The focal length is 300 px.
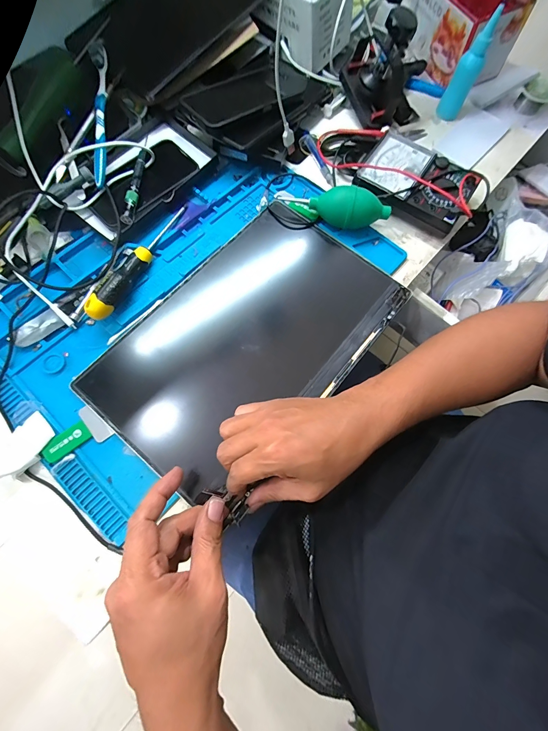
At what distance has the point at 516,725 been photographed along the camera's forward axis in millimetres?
150

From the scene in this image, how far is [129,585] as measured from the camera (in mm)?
206

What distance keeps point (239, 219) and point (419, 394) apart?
32.8 cm

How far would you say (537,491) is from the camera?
0.199 metres

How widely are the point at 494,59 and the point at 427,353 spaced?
549 millimetres

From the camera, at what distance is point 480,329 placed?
30.4 cm

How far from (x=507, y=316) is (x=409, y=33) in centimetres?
40.2

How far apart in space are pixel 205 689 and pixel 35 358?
0.347m

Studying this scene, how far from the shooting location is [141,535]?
22.5cm

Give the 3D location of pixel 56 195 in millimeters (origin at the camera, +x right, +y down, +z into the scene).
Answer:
(-263, -206, 369)

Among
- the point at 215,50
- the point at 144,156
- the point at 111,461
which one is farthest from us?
the point at 215,50

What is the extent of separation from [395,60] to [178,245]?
15.97 inches

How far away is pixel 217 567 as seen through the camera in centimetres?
23.7

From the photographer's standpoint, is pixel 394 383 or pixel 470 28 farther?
pixel 470 28

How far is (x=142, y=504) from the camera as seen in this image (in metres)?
0.241

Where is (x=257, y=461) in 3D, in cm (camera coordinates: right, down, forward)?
(-1.3, 7.7, 24.6)

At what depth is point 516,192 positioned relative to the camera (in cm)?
54.9

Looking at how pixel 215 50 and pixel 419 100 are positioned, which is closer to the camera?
pixel 215 50

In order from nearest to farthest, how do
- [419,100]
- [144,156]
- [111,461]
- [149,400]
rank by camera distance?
[111,461]
[144,156]
[419,100]
[149,400]

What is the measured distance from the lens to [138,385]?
1133 millimetres

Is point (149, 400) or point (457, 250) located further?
point (149, 400)

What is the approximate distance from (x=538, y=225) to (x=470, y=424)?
414 millimetres

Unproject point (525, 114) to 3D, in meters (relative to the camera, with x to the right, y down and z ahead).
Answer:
(0.412, -0.412, 0.500)
